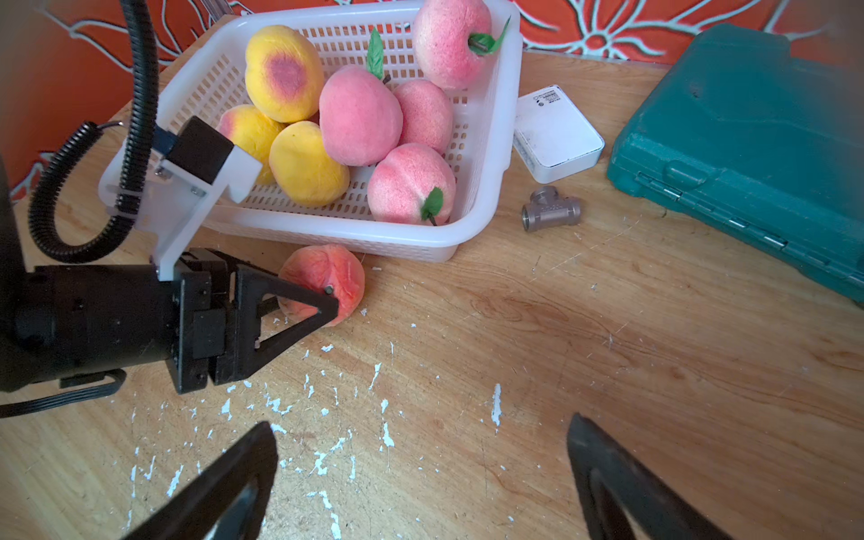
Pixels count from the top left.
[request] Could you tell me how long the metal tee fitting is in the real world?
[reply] 53 mm
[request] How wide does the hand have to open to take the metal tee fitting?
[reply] 37 mm
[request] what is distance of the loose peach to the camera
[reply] 242 mm
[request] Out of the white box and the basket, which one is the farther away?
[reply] The white box
